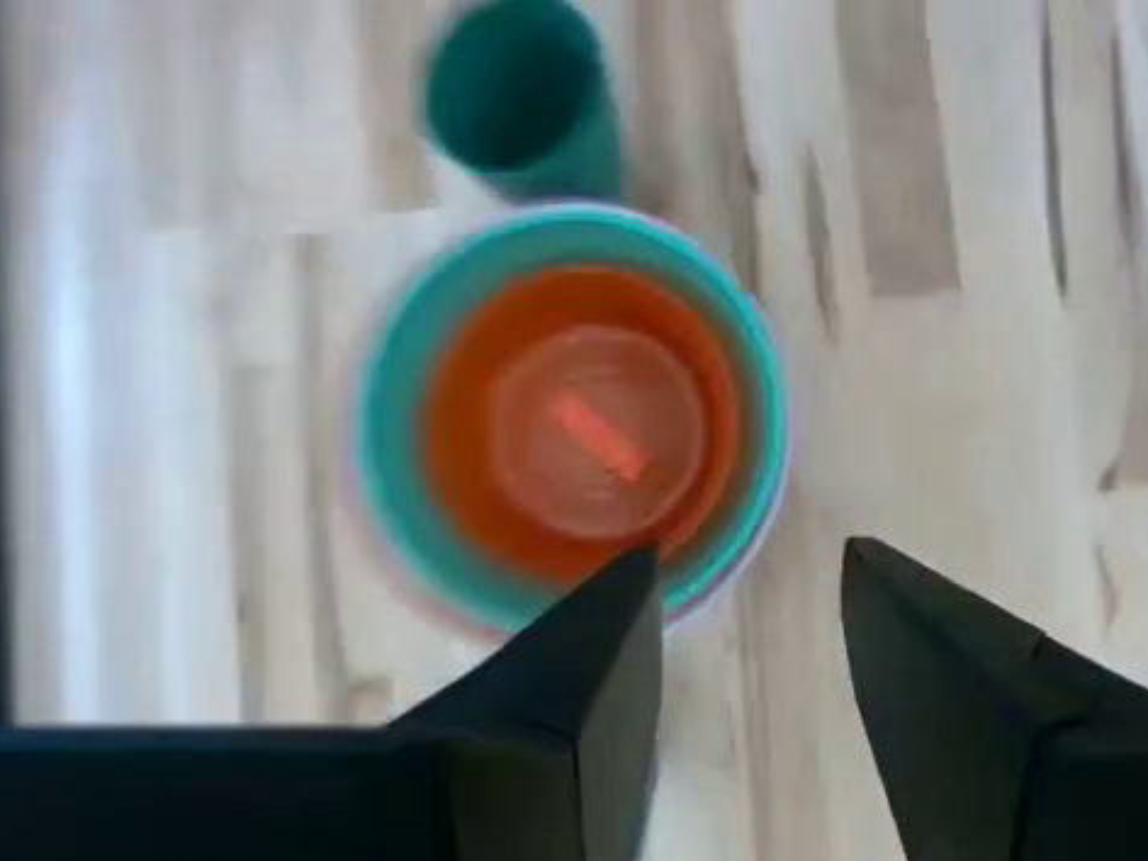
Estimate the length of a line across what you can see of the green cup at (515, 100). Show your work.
Real size: about 8.0 cm
Edges: (426, 103), (611, 98)
Size in pixels = sqrt((611 - 426)^2 + (103 - 98)^2) = 185 px
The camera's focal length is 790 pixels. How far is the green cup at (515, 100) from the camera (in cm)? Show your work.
Distance = focal length * real size / size in pixels = 790 * 8.0 / 185 = 34.2 cm
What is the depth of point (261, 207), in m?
0.43
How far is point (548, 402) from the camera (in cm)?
33.6
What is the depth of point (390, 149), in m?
0.43
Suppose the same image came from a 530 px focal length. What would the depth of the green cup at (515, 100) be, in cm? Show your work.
Distance = focal length * real size / size in pixels = 530 * 8.0 / 185 = 22.9 cm
